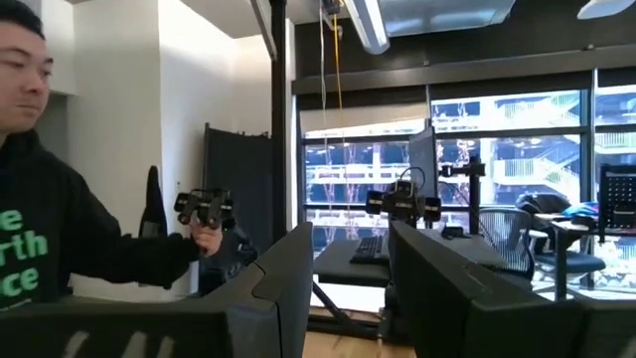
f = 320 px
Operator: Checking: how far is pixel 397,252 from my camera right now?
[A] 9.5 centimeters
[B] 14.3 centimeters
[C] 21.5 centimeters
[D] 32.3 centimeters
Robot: [A] 9.5 centimeters
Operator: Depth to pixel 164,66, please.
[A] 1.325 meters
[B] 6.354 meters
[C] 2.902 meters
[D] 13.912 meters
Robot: [C] 2.902 meters
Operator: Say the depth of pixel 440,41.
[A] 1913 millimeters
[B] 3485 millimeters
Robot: [B] 3485 millimeters
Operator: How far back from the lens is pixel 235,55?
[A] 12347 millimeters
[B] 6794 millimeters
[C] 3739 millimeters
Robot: [C] 3739 millimeters
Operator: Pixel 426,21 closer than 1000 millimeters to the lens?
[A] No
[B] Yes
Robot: [A] No
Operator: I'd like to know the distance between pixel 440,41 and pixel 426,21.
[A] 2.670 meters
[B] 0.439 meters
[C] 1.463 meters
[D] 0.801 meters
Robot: [B] 0.439 meters
